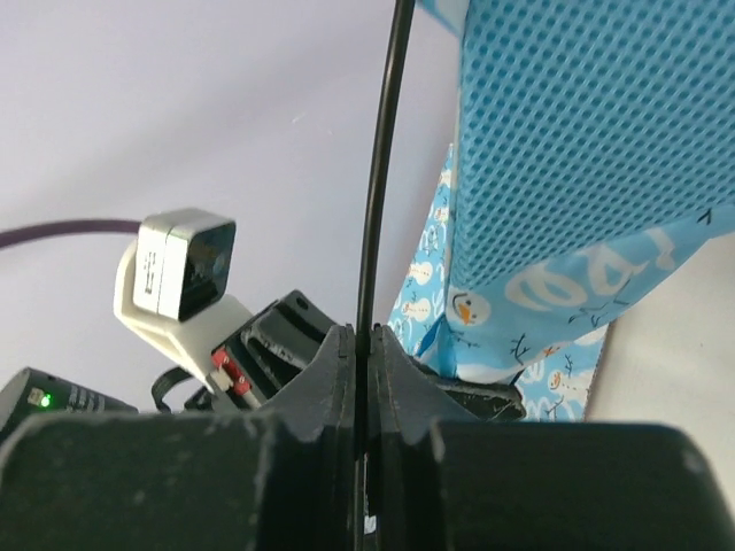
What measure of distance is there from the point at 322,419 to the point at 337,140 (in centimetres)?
59.3

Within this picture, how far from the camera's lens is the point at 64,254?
0.523m

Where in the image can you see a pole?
(381,173)

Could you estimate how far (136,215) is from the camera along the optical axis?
1.790 ft

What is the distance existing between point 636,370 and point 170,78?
0.574m

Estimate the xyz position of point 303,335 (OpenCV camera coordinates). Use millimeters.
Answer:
(-29, 24, 199)

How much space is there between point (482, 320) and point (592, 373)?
259 mm

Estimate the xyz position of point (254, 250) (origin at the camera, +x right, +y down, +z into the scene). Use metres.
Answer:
(-0.157, -0.042, 0.613)

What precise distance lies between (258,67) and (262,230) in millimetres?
207

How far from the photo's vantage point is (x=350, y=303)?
0.689 metres

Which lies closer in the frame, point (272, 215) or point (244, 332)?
point (244, 332)

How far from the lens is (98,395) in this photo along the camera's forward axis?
199mm

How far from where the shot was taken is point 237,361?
0.586 ft

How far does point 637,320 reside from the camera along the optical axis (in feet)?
1.199

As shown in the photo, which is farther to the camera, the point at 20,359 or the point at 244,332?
the point at 20,359

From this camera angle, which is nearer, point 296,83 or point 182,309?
point 182,309

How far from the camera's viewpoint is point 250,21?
54.7 centimetres

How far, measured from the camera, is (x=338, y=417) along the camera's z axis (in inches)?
2.93
